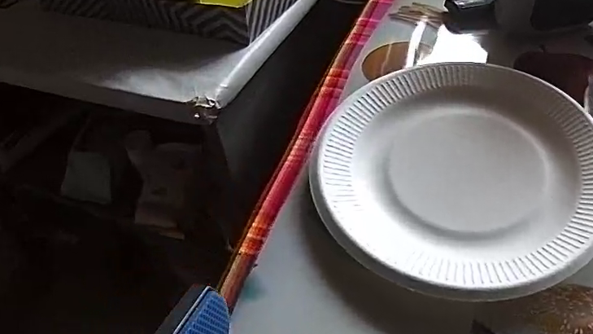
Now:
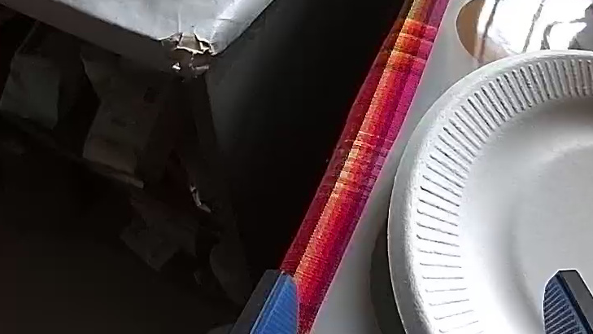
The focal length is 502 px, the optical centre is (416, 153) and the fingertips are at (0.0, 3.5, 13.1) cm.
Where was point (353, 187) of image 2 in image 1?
[296, 158]
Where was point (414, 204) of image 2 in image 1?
[322, 155]
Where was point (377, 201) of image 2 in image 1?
[310, 164]
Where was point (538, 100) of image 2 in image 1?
[405, 94]
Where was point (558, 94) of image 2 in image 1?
[418, 88]
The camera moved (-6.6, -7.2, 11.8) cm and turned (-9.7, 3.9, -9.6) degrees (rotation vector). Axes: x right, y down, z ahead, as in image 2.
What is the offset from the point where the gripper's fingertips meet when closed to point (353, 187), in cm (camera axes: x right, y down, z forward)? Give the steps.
Same point in image 1: (296, 158)
Lens distortion: small
Without the rotation = (296, 158) rotated by (9.7, -3.9, 9.6) degrees = (265, 48)
Shift in y = 48 - 187 = -139 px
Pixels from centre = 48 - 153 = -105 px
Depth = (focal length * move down - pixels from centre * move ahead) / shift = (502 * (-7.2) - (-105) * 11.8) / (-139) = (-3614.4 - (-1239)) / (-139) = -2375.4 / (-139) = 17.1 cm
Right of the camera = (x - centre x) * depth / focal length = (353 - 416) * 17.1 / 502 = -2.1 cm
Down from the camera = (y - centre y) * depth / focal length = (187 - 153) * 17.1 / 502 = 1.2 cm
From the fingertips = (right, down, depth) - fingertips = (-2.1, 1.2, 17.1) - (0.0, 3.5, 13.1) = (-2.1, -2.3, 4.0) cm
Between the fingers? no
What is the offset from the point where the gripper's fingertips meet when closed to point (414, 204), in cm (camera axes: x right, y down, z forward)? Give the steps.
Same point in image 1: (322, 155)
Lens distortion: small
Without the rotation = (322, 155) rotated by (9.7, -3.9, 9.6) degrees = (293, 50)
Shift in y = 50 - 204 = -154 px
Pixels from centre = 50 - 153 = -103 px
Depth = (focal length * move down - pixels from centre * move ahead) / shift = (502 * (-7.2) - (-103) * 11.8) / (-154) = (-3614.4 - (-1215.4)) / (-154) = -2399 / (-154) = 15.6 cm
Right of the camera = (x - centre x) * depth / focal length = (414 - 416) * 15.6 / 502 = -0.1 cm
Down from the camera = (y - centre y) * depth / focal length = (204 - 153) * 15.6 / 502 = 1.6 cm
From the fingertips = (right, down, depth) - fingertips = (-0.1, 1.6, 15.6) - (0.0, 3.5, 13.1) = (-0.1, -1.9, 2.5) cm
Between the fingers? no
